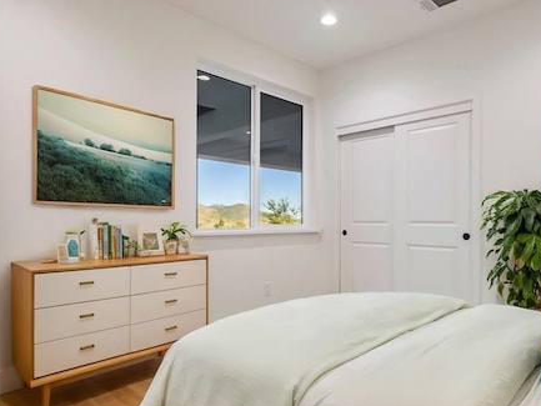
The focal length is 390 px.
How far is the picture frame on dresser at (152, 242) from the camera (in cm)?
290.6
